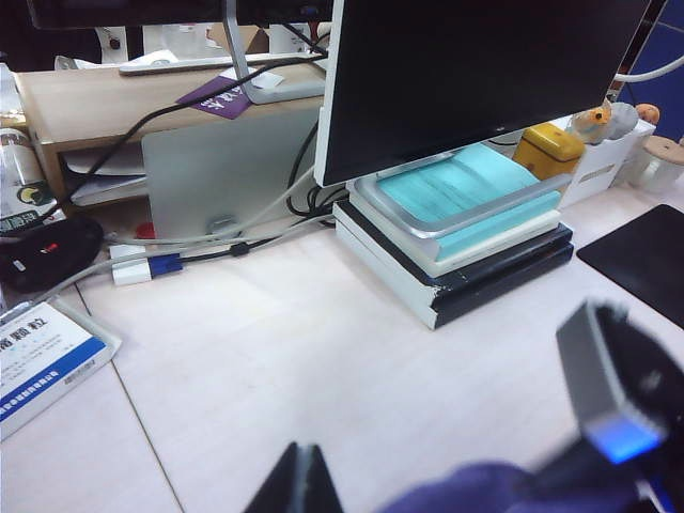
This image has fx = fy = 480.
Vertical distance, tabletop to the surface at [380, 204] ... 9.9 cm.
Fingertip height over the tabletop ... 33.4 cm.
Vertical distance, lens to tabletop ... 42.5 cm.
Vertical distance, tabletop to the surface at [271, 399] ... 0.0 cm.
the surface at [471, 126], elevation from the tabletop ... 20.3 cm.
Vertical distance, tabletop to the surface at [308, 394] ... 0.0 cm.
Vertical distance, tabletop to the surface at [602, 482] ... 18.5 cm.
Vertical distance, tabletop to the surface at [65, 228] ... 5.0 cm.
